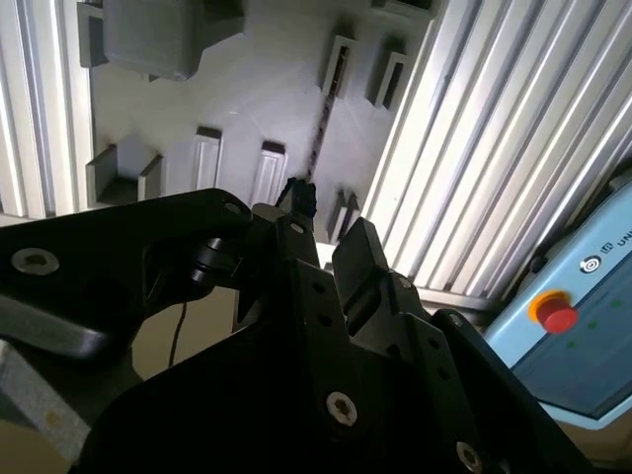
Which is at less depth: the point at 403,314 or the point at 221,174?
point at 403,314
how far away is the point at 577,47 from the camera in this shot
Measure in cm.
26.9
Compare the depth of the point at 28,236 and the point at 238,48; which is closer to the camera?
point at 28,236
